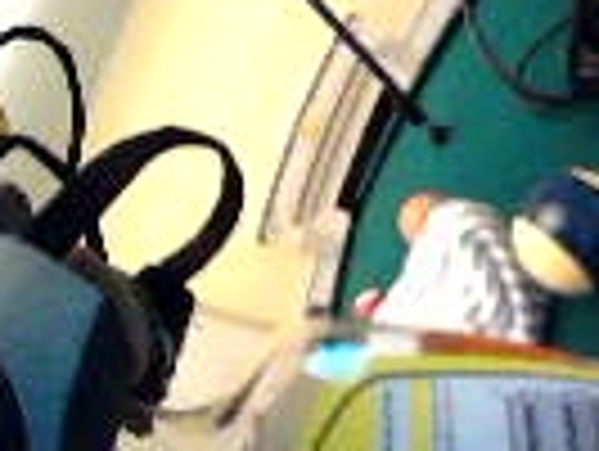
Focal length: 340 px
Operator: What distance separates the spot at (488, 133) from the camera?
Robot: 0.309 metres
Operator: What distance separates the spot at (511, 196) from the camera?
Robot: 0.231 metres
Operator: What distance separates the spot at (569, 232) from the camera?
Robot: 0.102 metres
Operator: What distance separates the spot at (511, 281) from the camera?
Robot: 0.158 metres
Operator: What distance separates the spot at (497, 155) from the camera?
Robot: 0.273 metres
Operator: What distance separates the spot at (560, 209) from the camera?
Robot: 0.107 metres
